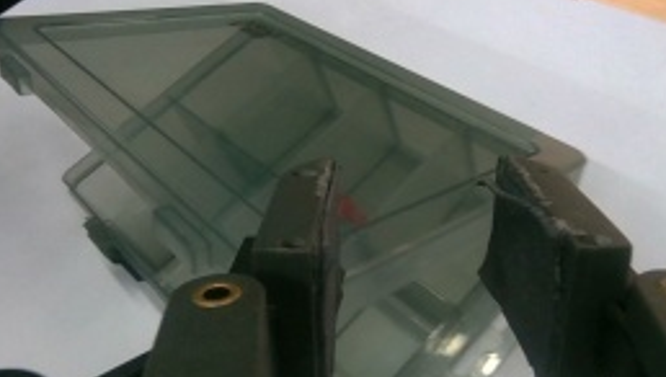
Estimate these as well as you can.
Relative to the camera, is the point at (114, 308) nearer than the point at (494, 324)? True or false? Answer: false
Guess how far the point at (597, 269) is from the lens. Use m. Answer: ~0.075 m
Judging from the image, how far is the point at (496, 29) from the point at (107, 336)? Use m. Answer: ~0.260 m
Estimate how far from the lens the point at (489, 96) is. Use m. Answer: ~0.289 m
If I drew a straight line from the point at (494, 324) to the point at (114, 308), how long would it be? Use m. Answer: ~0.185 m
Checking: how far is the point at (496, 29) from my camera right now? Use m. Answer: ~0.318 m
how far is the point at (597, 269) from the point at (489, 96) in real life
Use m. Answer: ~0.226 m
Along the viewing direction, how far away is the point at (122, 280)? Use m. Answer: ~0.286 m
